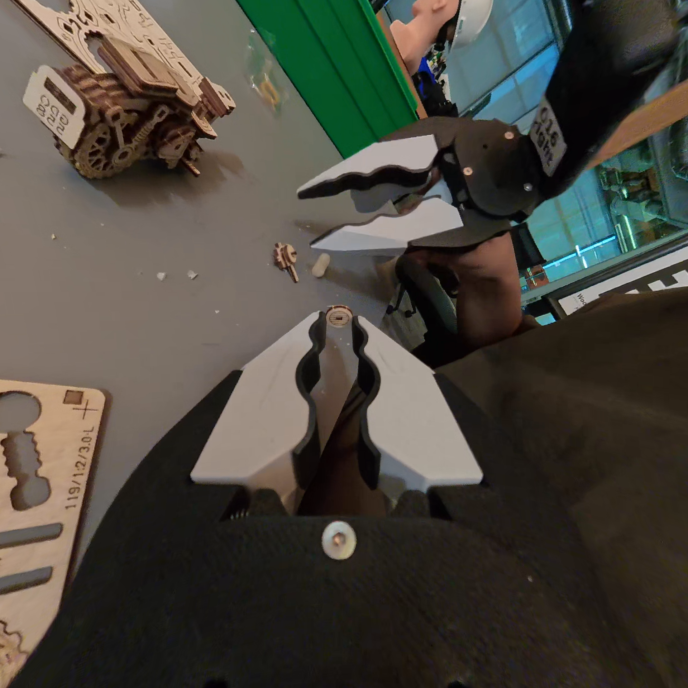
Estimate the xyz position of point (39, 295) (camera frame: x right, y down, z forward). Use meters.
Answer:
(-0.100, -0.016, 0.095)

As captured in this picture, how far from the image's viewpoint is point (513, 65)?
4739 millimetres

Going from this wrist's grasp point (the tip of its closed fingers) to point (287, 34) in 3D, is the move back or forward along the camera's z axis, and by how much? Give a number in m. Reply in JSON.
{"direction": "forward", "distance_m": 0.162}

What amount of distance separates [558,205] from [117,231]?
20.655ft

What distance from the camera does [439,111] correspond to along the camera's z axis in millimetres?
1275

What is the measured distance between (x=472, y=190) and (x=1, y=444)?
0.816 feet

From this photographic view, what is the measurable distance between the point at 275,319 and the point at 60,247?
9.9cm

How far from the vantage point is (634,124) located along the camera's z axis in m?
1.901

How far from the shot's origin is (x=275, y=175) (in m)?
0.241

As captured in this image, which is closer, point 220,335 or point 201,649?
point 201,649

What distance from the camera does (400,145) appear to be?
0.648 ft

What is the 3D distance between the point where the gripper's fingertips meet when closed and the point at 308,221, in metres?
0.145

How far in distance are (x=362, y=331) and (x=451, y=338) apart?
0.288 metres

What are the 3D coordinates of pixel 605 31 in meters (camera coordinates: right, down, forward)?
(0.108, -0.129, 0.119)

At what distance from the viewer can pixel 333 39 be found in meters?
0.311

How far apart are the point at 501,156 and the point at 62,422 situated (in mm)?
269

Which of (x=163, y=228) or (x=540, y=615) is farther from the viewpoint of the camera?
(x=163, y=228)

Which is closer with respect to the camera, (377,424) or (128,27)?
(377,424)

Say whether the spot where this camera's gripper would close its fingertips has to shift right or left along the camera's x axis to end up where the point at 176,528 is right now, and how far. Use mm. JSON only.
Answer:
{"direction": "left", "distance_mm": 32}

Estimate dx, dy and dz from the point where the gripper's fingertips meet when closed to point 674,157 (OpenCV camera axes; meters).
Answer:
(3.077, -1.720, 2.532)

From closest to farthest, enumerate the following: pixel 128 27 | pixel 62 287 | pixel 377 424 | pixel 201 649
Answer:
pixel 201 649, pixel 377 424, pixel 62 287, pixel 128 27

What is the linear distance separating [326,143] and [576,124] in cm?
30.0

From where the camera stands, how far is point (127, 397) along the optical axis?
4.11 inches

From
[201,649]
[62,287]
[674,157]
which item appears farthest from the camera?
[674,157]

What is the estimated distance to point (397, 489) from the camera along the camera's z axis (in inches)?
2.80

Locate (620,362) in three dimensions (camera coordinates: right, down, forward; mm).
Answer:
(208, 14, 217)

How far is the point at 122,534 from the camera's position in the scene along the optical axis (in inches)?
2.13
